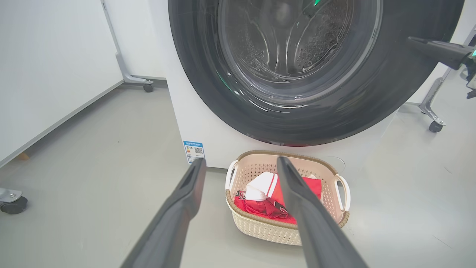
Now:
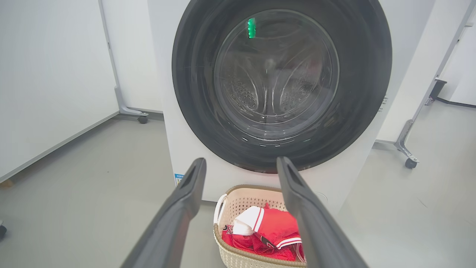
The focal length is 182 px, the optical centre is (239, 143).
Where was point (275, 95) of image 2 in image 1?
[289, 50]
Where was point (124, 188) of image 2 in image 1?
[135, 158]
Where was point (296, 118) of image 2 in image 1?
[314, 77]
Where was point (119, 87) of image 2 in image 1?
[120, 53]
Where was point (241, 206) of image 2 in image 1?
[253, 172]
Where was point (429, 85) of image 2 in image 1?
[466, 37]
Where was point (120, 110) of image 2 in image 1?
[124, 79]
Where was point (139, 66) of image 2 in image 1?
[138, 29]
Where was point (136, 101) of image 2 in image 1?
[139, 68]
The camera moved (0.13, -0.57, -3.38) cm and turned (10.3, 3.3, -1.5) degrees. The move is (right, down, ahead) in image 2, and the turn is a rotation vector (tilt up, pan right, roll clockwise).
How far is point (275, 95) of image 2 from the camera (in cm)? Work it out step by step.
In image 1: (289, 50)
Lens distortion: small
Without the rotation = (289, 50) rotated by (-10.3, -3.3, 1.5) degrees = (277, 90)
Disparity in y = 90 - 95 = -5 px, too small to triangulate
Depth by eye: about 50.9 cm
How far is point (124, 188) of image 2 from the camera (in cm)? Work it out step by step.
In image 1: (135, 158)
Lens distortion: small
Without the rotation = (135, 158) rotated by (-10.3, -3.3, 1.5) degrees = (116, 190)
Disparity in x = 116 - 124 = -8 px, too small to triangulate
Depth by eye: about 61.6 cm
